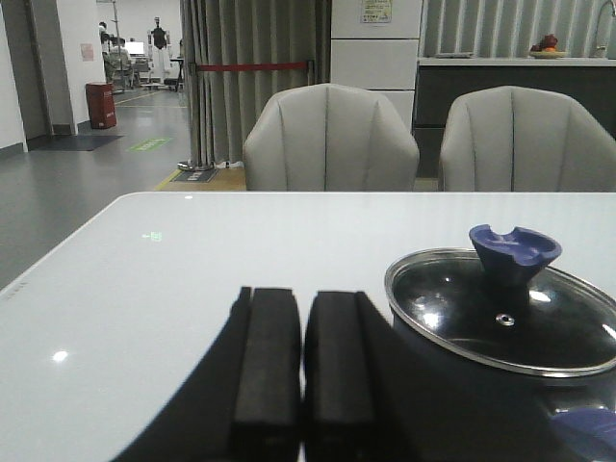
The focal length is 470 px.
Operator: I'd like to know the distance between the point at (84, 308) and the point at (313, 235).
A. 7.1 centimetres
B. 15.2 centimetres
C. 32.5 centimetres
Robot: C. 32.5 centimetres
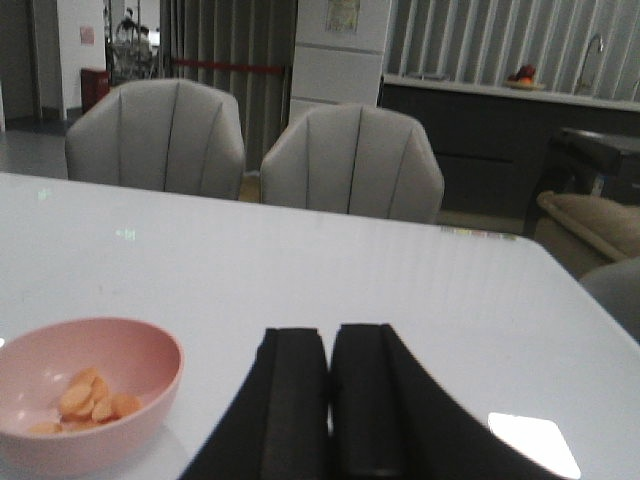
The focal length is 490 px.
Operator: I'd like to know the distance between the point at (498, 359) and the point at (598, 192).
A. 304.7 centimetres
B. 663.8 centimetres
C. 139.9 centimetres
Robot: C. 139.9 centimetres
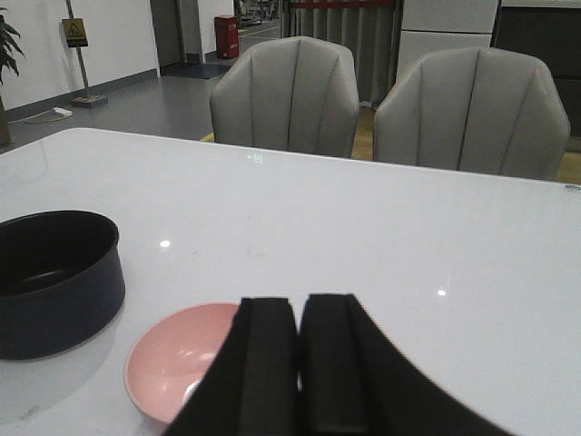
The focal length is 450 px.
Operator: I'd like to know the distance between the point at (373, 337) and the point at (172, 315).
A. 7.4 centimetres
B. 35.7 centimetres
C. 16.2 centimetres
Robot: B. 35.7 centimetres
